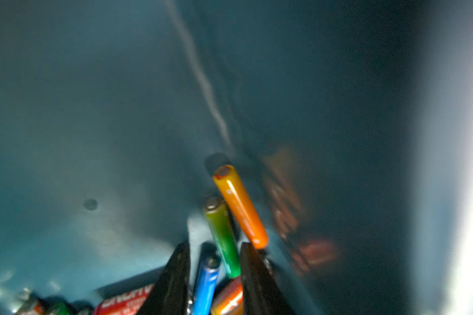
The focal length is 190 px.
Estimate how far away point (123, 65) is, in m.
0.07
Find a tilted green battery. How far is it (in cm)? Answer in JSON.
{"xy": [222, 239], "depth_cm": 8.7}
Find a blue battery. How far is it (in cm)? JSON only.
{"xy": [205, 285], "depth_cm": 9.6}
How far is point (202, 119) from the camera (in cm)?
7.4
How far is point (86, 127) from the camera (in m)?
0.07
